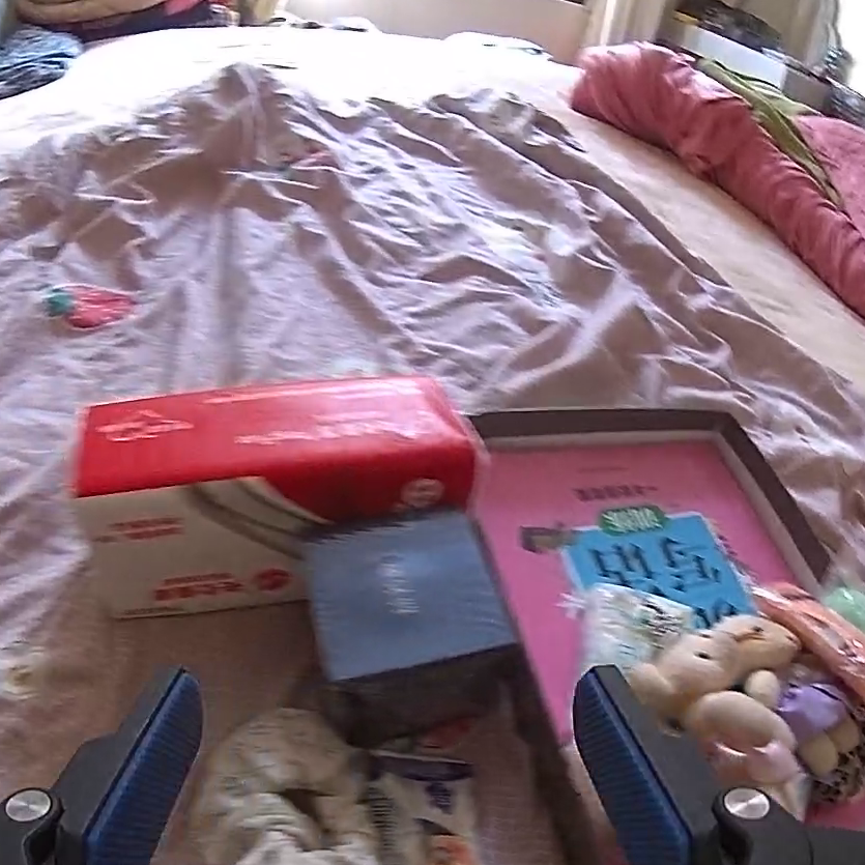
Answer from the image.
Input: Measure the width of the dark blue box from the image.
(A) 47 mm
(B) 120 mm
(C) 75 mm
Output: C
